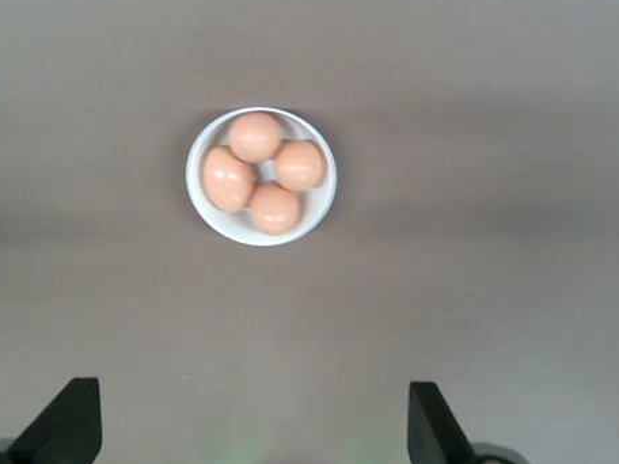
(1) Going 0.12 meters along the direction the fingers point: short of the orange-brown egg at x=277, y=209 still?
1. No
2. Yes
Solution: 2.
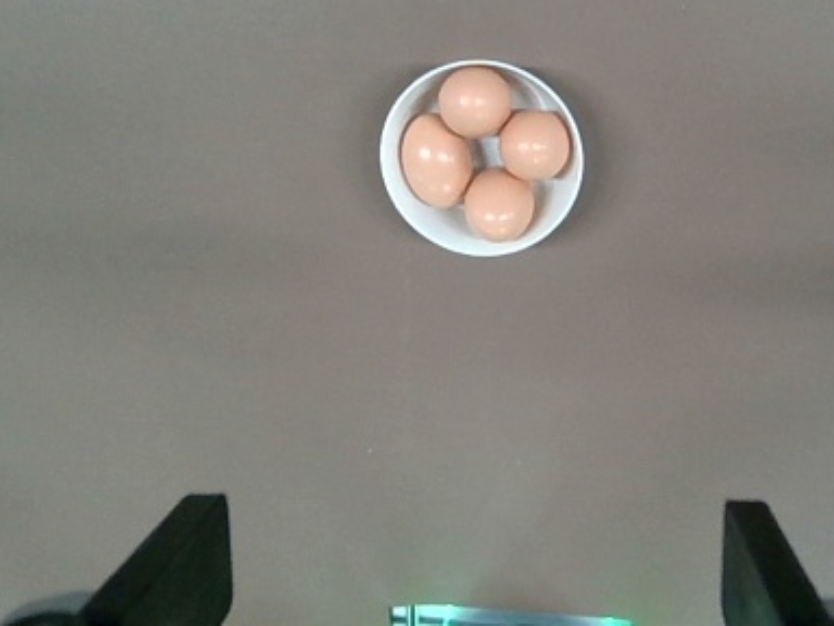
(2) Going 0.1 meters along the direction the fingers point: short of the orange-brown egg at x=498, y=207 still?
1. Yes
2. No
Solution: 1.
